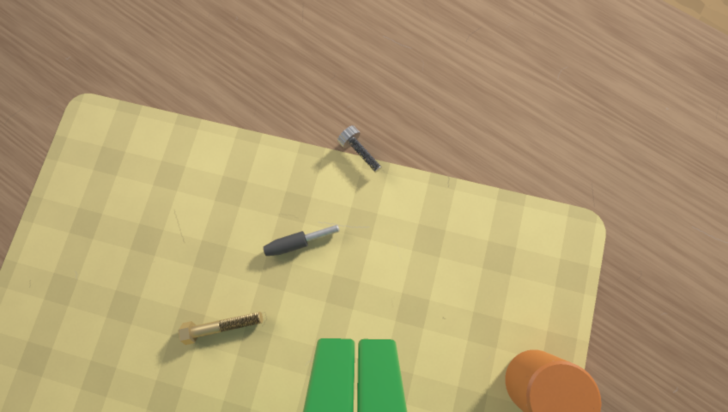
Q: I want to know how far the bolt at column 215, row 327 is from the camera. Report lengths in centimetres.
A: 20.6
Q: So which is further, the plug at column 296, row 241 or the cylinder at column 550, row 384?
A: plug
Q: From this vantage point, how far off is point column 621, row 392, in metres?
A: 0.198
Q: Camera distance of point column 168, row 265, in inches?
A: 8.7
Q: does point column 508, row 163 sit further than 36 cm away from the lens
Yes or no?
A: No.
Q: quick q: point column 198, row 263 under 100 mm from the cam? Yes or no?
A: No.
